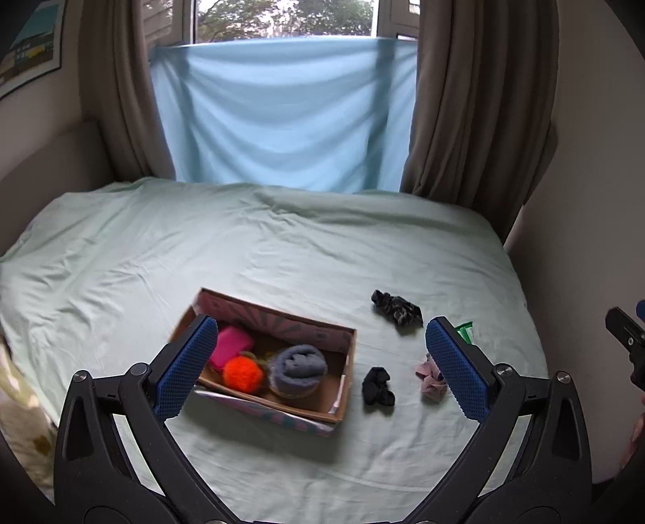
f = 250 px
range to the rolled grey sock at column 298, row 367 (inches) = 15
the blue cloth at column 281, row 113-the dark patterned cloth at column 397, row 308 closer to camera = dark patterned cloth
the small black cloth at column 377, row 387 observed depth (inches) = 16
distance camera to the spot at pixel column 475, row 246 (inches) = 28
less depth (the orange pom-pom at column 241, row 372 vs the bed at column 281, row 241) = orange pom-pom
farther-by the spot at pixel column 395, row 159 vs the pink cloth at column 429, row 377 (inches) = 21
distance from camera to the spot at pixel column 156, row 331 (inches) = 20
